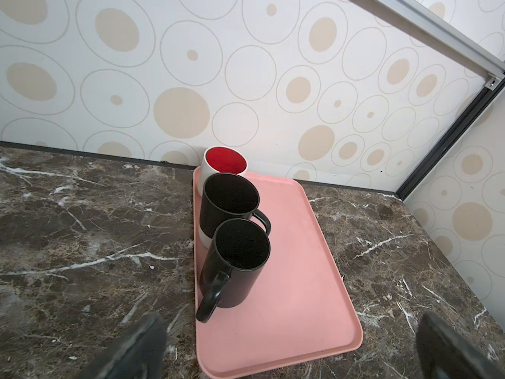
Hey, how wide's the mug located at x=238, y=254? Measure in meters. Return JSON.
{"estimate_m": 0.071}
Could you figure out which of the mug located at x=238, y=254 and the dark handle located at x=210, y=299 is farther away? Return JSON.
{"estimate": "mug"}
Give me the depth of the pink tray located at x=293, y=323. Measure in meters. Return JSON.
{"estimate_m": 0.396}
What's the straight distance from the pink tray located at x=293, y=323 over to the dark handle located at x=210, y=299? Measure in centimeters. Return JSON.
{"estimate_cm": 15.9}
